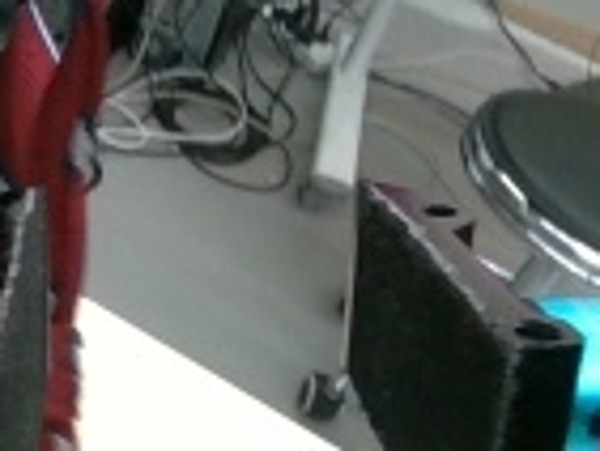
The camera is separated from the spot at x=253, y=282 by 137 cm.
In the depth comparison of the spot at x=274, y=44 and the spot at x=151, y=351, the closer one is the spot at x=151, y=351.
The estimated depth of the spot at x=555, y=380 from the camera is 8 cm.
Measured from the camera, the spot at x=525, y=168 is 98 cm away.
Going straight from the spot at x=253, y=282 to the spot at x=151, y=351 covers 104 cm.
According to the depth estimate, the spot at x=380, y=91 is 194 cm from the camera.
